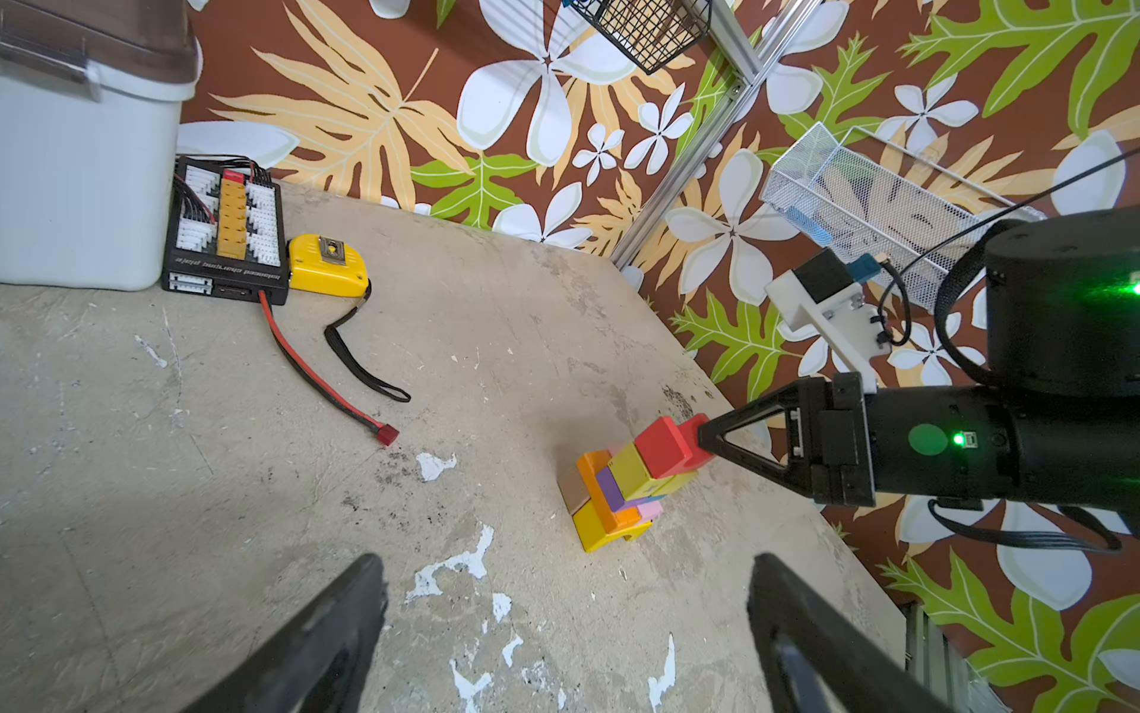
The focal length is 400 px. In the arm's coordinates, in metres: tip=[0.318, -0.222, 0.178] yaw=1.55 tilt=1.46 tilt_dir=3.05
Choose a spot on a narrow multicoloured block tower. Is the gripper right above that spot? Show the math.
Narrow multicoloured block tower: pixel (616, 494)
Going straight down, the gripper lands: below the image
Gap right in the image ≈ 0.112 m
Gap up in the image ≈ 0.137 m
Image right, in the arm's axes = (cos(yaw), sin(yaw)) = (cos(1.55), sin(1.55)) = (0.021, 1.000)
Image up, in the arm's axes = (-sin(yaw), cos(yaw)) = (-1.000, 0.021)
Move = gap right * image right + gap up * image up = 0.112 * (0.021, 1.000) + 0.137 * (-1.000, 0.021) = (-0.135, 0.115) m
Goal = tip + move = (0.318, -0.222) + (-0.135, 0.115) = (0.183, -0.107) m
Distance to move = sqrt((-0.135)^2 + 0.115^2) = 0.177 m
Lined up (within 0.02 m)? 0.177 >= 0.02, so no
